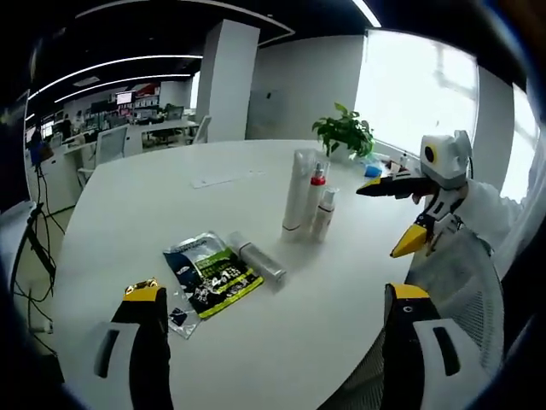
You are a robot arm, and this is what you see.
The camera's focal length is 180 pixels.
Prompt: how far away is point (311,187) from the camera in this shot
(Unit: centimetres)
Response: 33.9

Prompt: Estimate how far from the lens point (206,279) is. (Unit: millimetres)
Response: 255

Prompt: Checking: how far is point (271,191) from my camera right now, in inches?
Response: 22.1

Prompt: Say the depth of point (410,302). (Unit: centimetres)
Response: 6.7

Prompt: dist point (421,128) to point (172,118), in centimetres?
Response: 429.1

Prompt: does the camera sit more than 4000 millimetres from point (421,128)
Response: Nope

